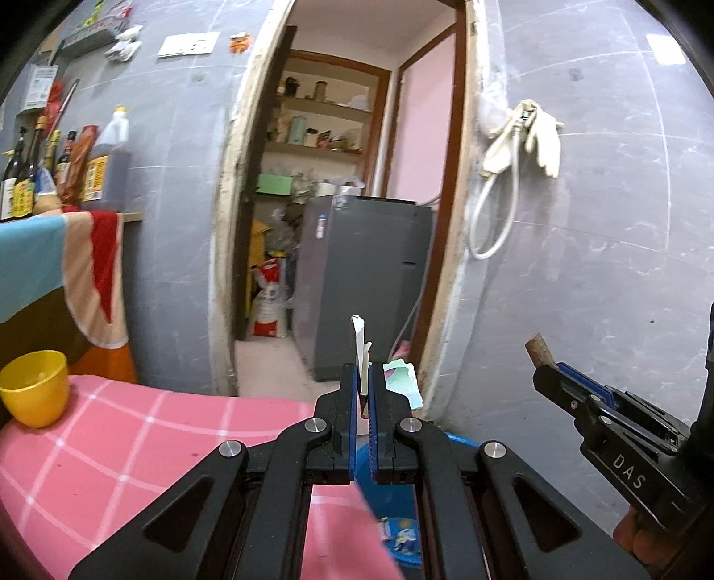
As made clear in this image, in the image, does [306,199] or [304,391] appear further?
[306,199]

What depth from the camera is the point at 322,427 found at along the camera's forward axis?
2.94 inches

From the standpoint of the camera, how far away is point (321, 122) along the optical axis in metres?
1.71

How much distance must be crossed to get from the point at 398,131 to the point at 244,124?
4.563ft

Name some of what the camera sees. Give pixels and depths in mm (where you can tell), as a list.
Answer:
- pink checked cloth (112, 446)
- yellow cup (36, 388)
- bucket (393, 495): 454 mm

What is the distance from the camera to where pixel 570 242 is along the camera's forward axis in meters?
0.55

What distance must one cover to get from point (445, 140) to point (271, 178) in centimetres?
106.5

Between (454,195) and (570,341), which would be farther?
(454,195)

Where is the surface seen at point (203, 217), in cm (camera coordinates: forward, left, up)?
(56.4, 37.5, 20.1)

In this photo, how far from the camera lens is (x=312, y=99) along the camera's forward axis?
1542mm

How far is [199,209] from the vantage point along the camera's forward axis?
1.821 ft

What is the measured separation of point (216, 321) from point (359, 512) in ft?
2.00

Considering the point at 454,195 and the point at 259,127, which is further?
the point at 259,127

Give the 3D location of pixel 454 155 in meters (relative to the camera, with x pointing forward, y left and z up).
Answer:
(0.802, -0.329, 0.497)

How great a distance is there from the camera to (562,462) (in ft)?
1.56

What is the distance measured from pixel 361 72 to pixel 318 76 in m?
0.33

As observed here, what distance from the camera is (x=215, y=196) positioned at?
1.847 ft

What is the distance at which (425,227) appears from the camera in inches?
46.88
